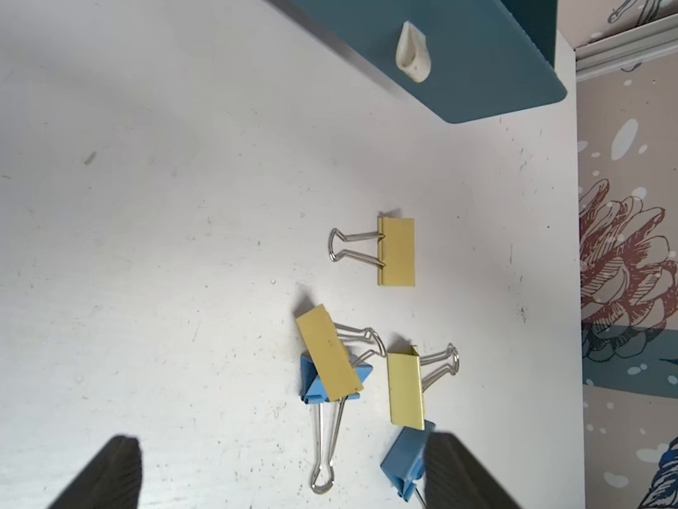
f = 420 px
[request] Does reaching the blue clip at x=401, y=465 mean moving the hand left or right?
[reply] right
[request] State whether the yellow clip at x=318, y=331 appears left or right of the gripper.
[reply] right
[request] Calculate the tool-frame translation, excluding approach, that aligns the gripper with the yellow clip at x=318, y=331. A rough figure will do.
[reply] 2 cm right, 9 cm down
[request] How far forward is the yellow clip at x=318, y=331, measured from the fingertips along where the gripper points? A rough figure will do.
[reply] about 14 cm
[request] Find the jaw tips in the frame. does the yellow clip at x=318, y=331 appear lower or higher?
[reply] higher
